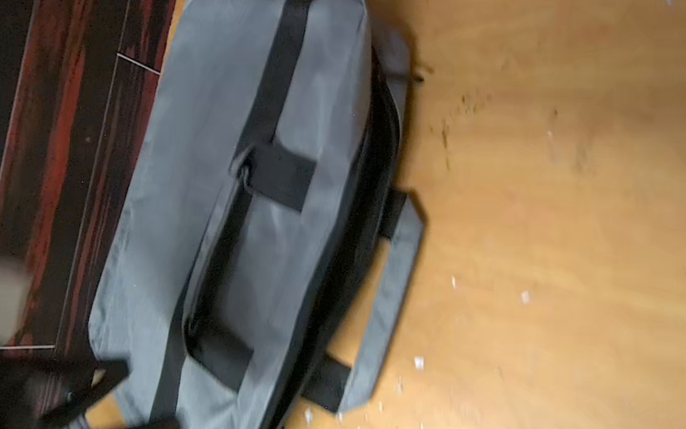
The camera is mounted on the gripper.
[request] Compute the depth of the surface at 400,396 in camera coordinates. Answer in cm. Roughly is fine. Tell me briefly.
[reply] 28cm, roughly.
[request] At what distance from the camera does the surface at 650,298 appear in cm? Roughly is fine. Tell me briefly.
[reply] Around 21cm.
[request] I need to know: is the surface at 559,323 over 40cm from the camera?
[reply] no
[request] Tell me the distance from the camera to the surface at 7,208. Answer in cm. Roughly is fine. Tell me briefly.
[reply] Its depth is about 62cm.
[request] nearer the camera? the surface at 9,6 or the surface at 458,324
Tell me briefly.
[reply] Looks like the surface at 458,324.
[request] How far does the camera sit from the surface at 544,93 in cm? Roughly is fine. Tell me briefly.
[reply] About 26cm from the camera.
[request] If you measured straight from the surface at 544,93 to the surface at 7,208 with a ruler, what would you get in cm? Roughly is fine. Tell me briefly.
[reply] I'd say 72cm.
